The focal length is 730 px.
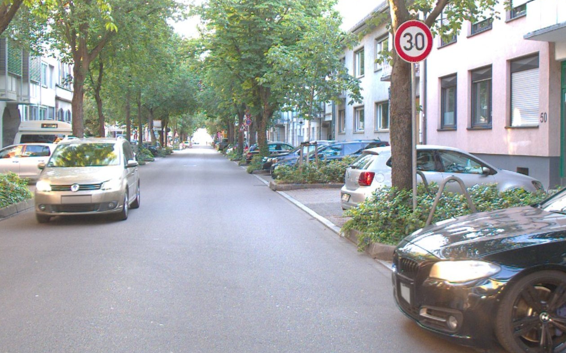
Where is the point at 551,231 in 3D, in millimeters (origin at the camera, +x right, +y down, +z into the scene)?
(1954, 384, 5326)

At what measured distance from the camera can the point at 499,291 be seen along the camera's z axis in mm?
5072

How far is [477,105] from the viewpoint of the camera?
2478cm

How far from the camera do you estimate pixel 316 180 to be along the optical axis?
79.1 ft

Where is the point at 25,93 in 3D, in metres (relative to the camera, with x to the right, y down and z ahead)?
(-14.36, -4.44, 40.36)

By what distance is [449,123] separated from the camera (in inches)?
1075

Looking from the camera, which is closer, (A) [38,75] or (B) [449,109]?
(B) [449,109]

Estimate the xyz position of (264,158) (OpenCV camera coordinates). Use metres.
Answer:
(-0.97, -0.85, 36.76)

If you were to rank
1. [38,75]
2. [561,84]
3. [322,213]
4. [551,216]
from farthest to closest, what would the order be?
[38,75]
[561,84]
[322,213]
[551,216]

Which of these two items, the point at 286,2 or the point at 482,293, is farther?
the point at 286,2

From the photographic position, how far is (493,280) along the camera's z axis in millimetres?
5181

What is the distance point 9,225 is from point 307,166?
11.8 meters

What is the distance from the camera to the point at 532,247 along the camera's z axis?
5.18 m

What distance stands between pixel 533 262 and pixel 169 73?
44.2m

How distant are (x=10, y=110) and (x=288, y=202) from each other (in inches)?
1157

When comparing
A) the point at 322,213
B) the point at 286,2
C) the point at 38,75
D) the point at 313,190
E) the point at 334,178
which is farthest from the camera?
the point at 38,75

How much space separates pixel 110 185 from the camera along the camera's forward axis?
14.5 metres

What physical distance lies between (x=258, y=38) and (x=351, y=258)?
26.8 m

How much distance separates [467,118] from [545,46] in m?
6.03

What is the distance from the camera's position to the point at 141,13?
33.2 meters

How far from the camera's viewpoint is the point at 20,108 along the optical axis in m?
42.9

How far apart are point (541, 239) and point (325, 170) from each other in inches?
749

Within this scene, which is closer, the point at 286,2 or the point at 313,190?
the point at 313,190
